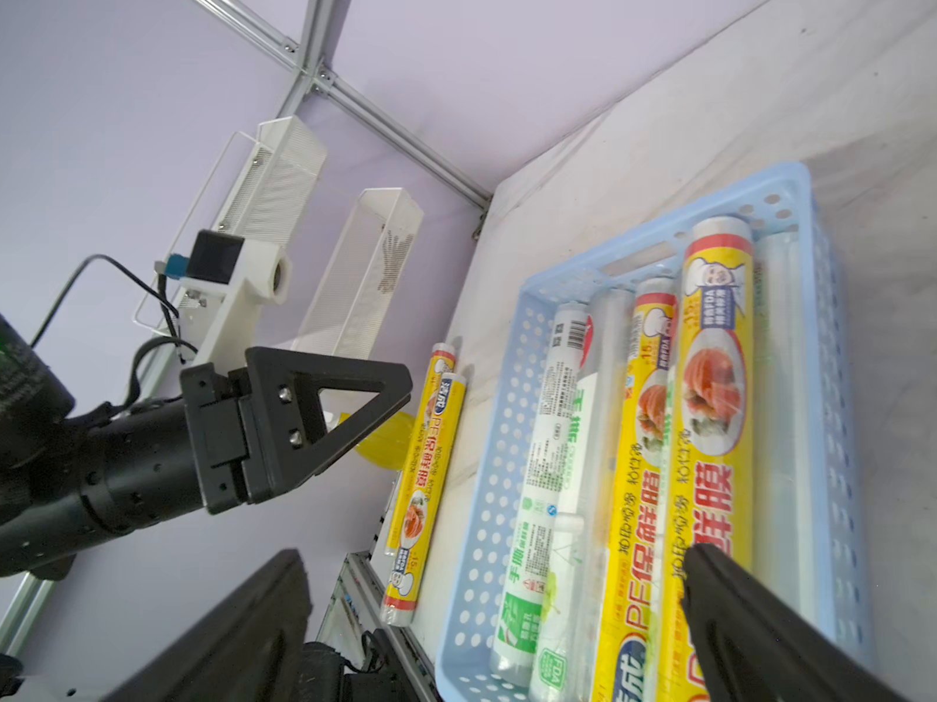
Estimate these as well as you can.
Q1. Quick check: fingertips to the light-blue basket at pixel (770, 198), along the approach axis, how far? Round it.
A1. Roughly 19 centimeters ahead of the tips.

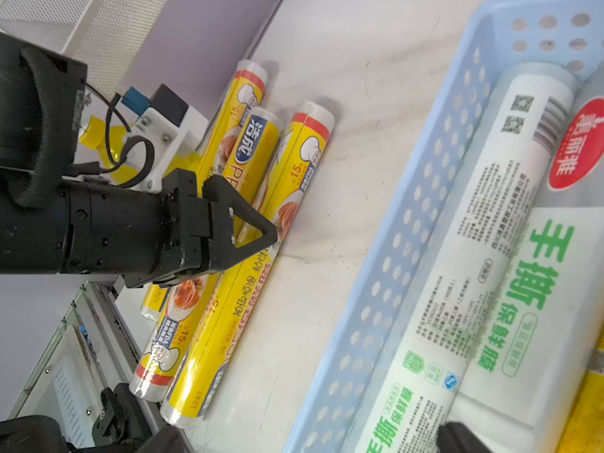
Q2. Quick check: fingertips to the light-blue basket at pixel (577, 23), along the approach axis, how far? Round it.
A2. Roughly 15 centimeters ahead of the tips.

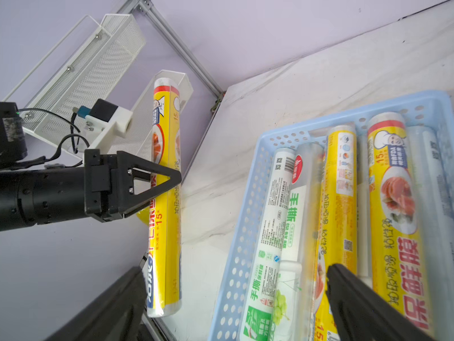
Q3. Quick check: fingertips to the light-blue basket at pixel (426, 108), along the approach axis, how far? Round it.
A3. Roughly 18 centimeters ahead of the tips.

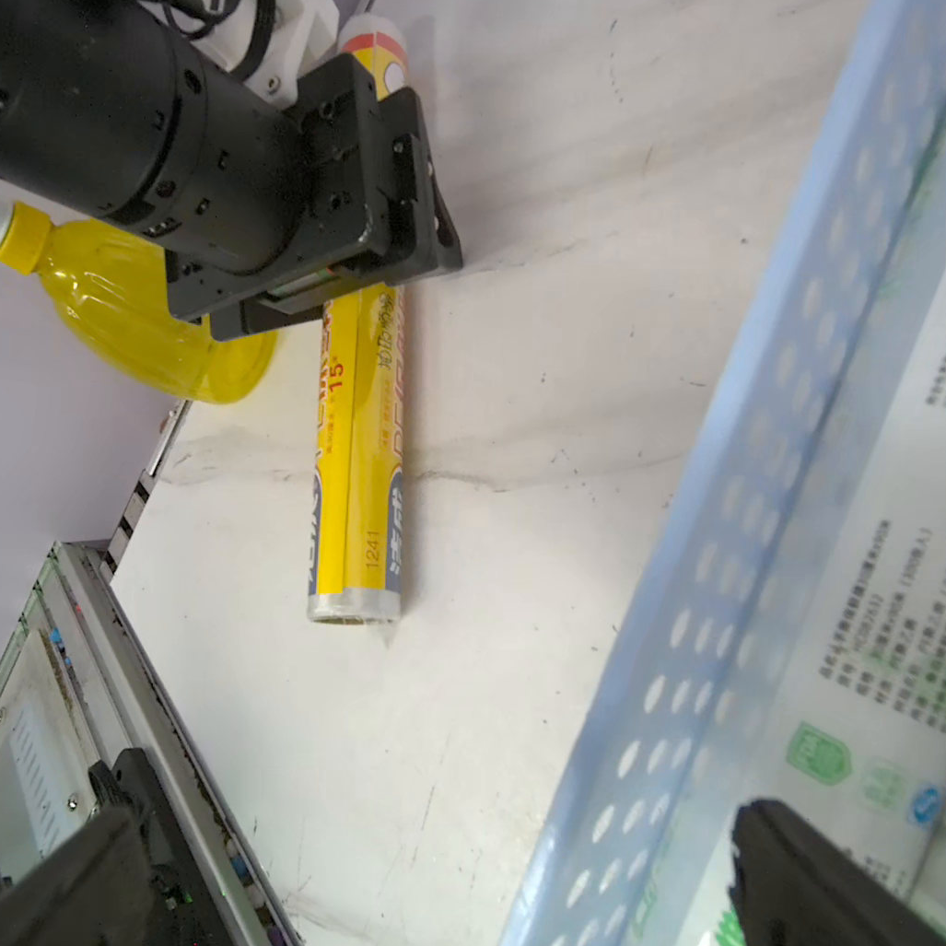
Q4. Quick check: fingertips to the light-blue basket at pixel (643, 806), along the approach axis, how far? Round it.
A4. Roughly 4 centimeters ahead of the tips.

